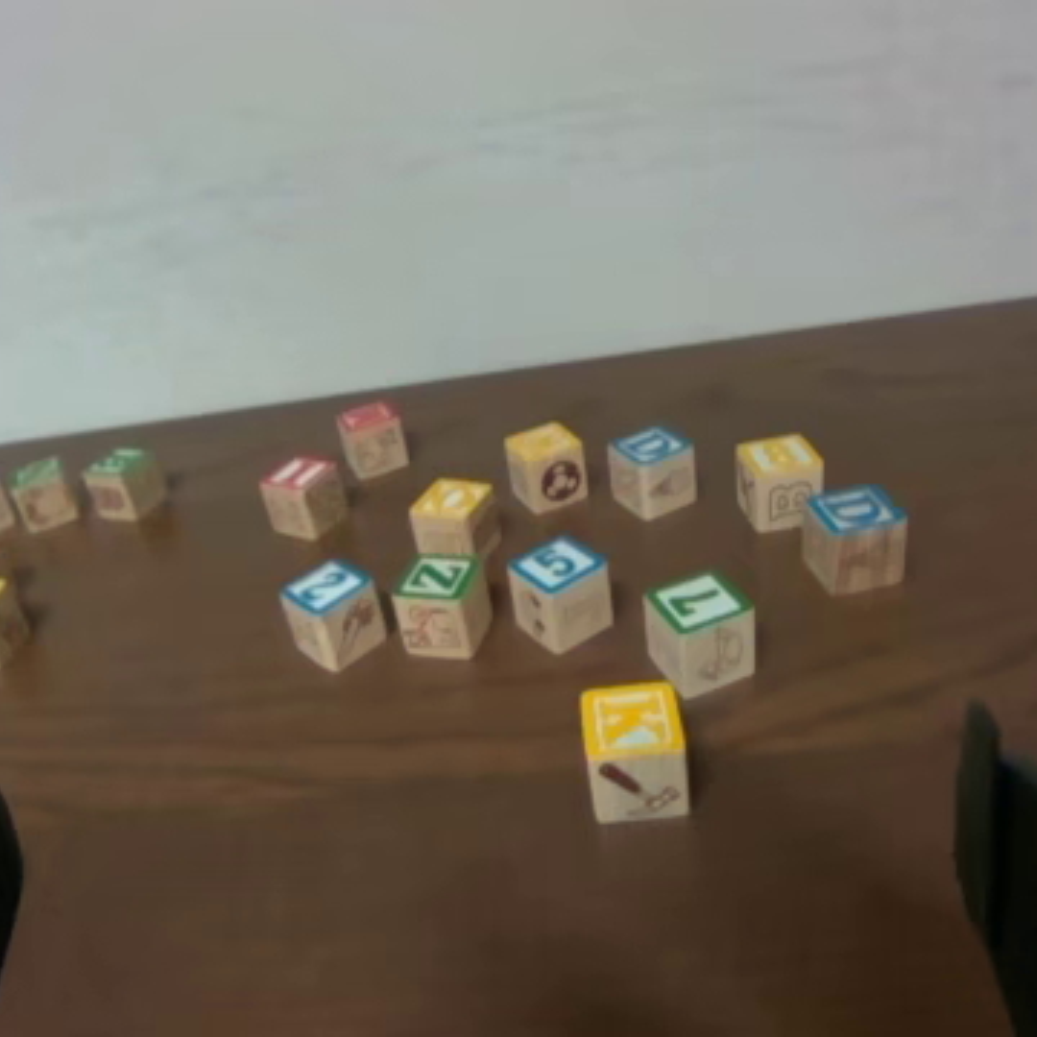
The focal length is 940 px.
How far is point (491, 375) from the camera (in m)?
0.624
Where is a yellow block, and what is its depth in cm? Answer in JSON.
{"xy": [629, 715], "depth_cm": 29.7}
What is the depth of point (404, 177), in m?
0.566
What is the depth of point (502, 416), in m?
0.568
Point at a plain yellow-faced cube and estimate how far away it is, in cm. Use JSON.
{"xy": [545, 456], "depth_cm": 45.3}
